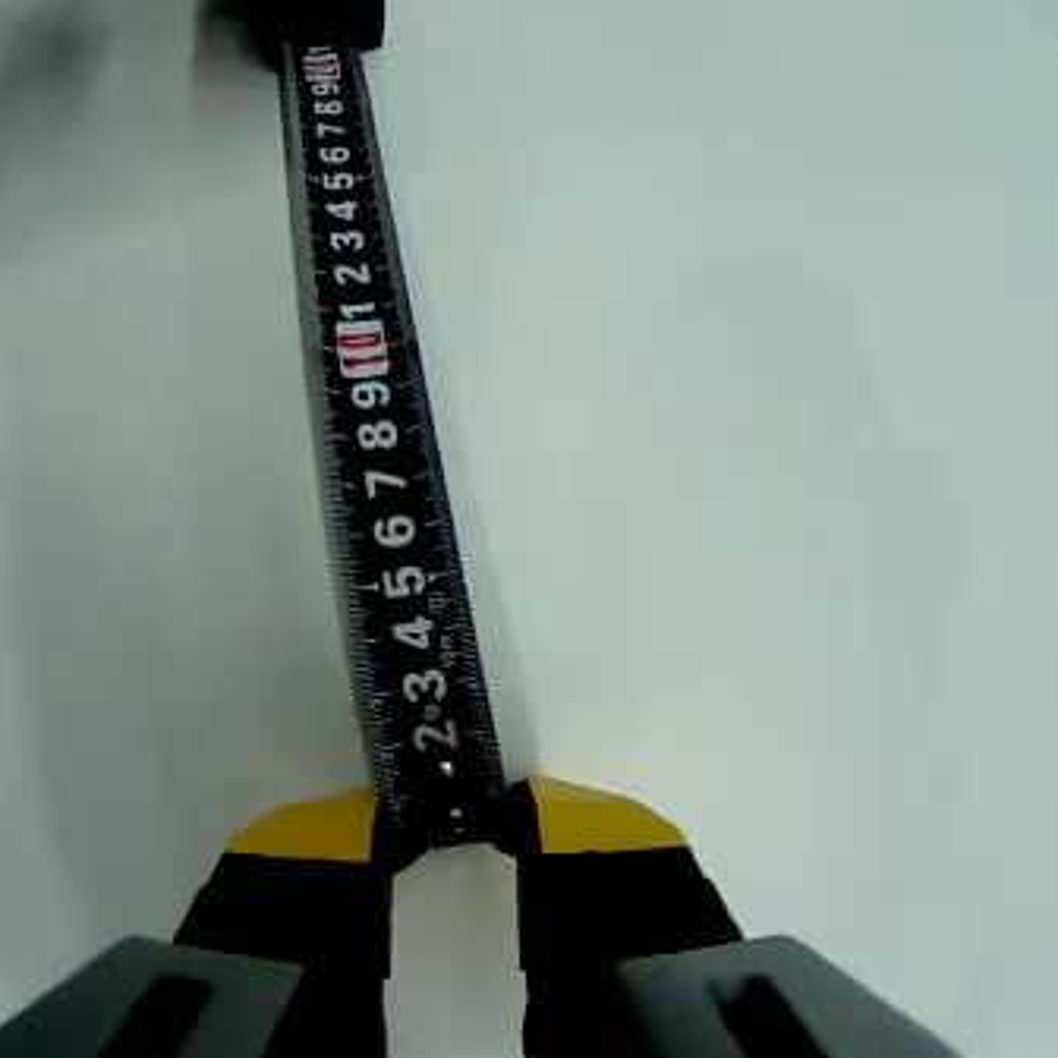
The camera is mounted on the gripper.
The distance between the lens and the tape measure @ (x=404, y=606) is 12.1 centimeters.
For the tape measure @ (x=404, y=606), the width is 2.2 centimeters.
